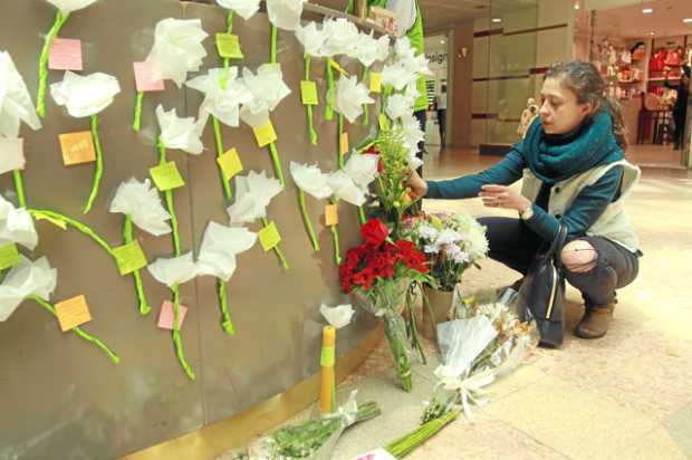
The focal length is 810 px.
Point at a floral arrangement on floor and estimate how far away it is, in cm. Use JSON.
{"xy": [384, 284], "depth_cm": 243.7}
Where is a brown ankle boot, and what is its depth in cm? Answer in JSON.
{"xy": [595, 320], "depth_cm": 290.6}
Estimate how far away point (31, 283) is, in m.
1.822
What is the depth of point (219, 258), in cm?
206.8
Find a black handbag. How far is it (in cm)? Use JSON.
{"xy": [545, 293], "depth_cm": 277.1}
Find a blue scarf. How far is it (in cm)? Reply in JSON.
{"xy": [570, 149], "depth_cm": 276.9}
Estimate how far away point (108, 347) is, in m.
1.979
